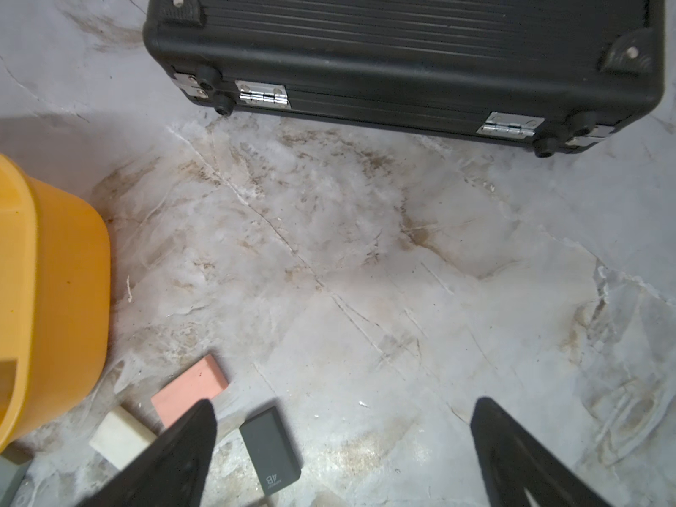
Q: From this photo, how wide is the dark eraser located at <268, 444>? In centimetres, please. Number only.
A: 2.7
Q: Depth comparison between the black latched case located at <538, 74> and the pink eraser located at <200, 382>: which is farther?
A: pink eraser
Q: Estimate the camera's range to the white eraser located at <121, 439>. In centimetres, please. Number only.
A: 18.9
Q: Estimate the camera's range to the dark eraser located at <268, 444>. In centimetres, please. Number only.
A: 18.7
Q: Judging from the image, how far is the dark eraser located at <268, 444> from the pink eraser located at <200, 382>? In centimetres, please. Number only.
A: 5.9
